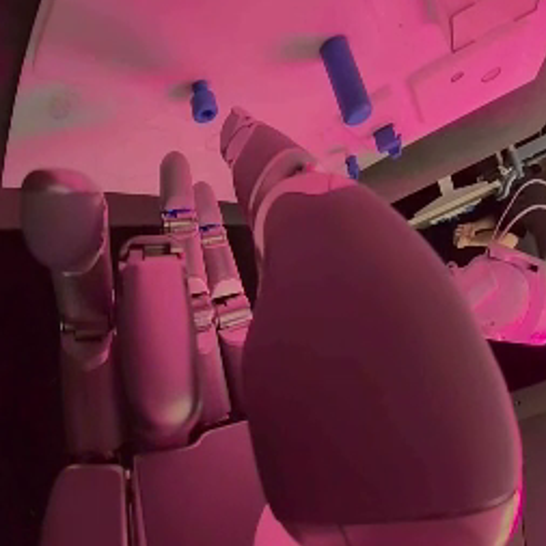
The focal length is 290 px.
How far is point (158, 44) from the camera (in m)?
0.121
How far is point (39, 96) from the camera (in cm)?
11.1
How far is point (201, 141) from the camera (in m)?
0.215
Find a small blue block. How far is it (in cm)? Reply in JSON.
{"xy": [203, 106], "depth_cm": 13.7}
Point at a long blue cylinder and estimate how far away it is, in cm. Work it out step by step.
Position in the image: (342, 65)
Edge pixels: (332, 39), (360, 121)
Span in pixels = √((360 - 332)² + (121 - 39)²) = 87 px
True span ≈ 4.3 cm
Depth = focal length · true span / span in pixels = 290 · 4.3 / 87 = 14.3 cm
